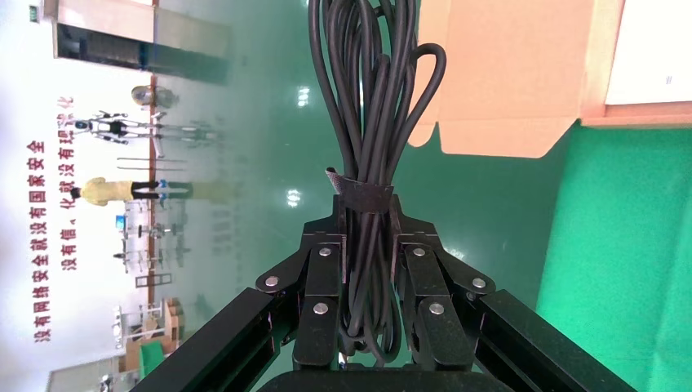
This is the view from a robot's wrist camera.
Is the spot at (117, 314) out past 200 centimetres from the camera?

Yep.

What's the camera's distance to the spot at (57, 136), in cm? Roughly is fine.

Close to 394 centimetres.

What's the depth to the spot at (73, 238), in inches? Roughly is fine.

Roughly 168 inches.

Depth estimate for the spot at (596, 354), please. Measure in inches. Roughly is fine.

Estimated at 15 inches.

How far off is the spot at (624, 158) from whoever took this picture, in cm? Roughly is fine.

35 centimetres from the camera.

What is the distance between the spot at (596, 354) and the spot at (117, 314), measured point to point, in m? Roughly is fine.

Best guess: 5.73 metres.

